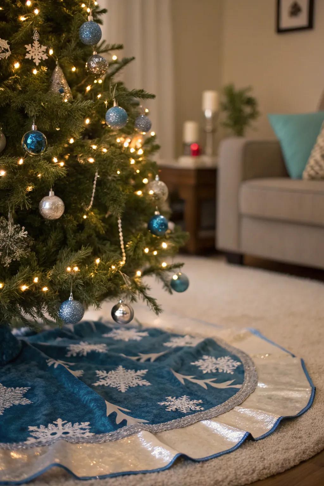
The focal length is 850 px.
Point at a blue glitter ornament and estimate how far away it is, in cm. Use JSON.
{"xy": [34, 142], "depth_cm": 241.5}
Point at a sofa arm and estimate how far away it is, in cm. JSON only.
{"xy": [236, 172], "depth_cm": 401.8}
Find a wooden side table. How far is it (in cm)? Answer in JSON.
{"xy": [194, 200], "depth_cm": 429.6}
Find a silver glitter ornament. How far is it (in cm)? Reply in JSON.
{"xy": [60, 84], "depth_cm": 255.2}
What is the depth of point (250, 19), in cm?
500.8
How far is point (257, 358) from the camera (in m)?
2.81
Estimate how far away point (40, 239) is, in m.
2.62
